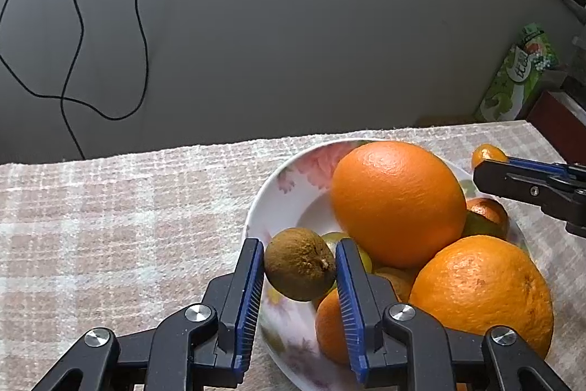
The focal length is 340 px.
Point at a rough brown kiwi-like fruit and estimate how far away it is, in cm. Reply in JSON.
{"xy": [299, 263], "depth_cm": 11.1}
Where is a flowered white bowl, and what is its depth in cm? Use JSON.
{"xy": [285, 176], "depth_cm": 18.6}
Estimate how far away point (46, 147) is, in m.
0.444
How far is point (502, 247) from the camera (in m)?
0.122
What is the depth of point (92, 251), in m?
0.161
